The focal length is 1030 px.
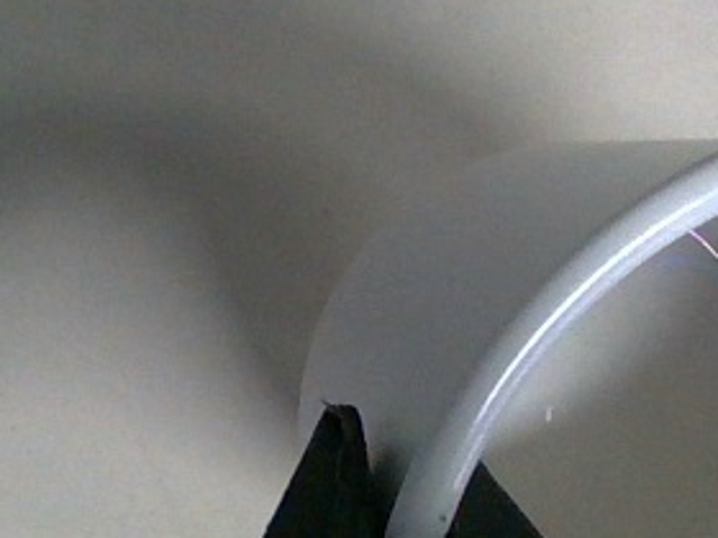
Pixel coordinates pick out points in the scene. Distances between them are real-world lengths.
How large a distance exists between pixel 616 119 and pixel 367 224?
0.053 meters

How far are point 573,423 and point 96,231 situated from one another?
0.091 m

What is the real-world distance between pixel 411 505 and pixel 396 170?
0.402ft

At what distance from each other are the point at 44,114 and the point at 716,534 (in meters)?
0.139

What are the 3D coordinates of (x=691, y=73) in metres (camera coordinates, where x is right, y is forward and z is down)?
(0.065, 0.204, -0.039)

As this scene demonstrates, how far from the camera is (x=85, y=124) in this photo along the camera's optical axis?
18.8 cm

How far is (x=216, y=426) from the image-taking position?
0.621ft

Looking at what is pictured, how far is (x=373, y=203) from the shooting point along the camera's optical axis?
0.195 m

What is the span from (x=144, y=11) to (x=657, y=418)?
118 millimetres

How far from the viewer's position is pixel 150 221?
7.45 inches

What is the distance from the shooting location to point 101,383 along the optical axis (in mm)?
187

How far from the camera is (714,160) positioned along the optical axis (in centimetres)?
7.8

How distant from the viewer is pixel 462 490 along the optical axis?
79mm

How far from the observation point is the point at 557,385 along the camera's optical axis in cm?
17.4

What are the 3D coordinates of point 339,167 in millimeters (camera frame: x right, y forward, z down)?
(-4, 194, -19)

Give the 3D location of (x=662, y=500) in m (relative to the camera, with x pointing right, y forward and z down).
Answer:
(0.050, 0.176, 0.039)

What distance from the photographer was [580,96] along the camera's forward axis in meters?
0.200
